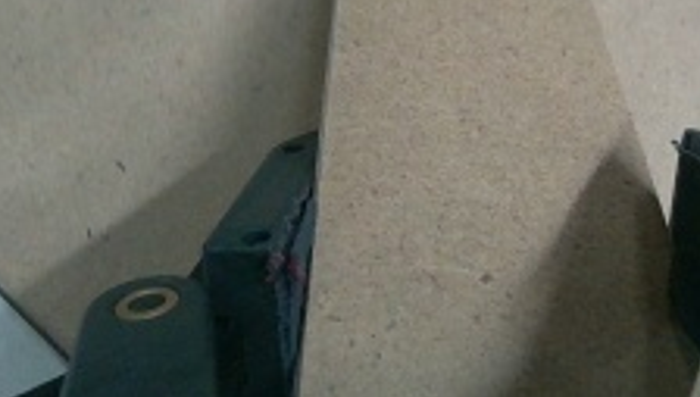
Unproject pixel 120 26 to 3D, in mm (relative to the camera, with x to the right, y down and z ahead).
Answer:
(-38, -29, 118)

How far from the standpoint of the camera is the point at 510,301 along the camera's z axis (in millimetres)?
79

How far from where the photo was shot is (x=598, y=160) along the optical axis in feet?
0.30

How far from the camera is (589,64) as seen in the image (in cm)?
9.7

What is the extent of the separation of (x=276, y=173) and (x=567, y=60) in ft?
0.15

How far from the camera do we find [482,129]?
0.294ft

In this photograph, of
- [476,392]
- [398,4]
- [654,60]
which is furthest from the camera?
[654,60]

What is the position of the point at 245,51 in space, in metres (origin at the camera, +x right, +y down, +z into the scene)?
(-0.018, -0.026, 0.123)

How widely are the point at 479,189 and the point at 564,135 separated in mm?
16

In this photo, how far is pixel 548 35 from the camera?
9.9cm

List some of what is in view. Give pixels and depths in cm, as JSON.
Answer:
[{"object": "brown fibreboard stand", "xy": [476, 220], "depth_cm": 8.4}]

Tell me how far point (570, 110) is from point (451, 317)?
0.119 ft

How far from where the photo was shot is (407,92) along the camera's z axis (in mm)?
91

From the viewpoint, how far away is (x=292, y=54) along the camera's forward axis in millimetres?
119

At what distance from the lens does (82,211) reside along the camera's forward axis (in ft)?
0.36

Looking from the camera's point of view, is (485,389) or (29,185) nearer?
(485,389)

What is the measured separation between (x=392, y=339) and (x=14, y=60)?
0.254 feet

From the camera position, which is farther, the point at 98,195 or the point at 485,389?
the point at 98,195
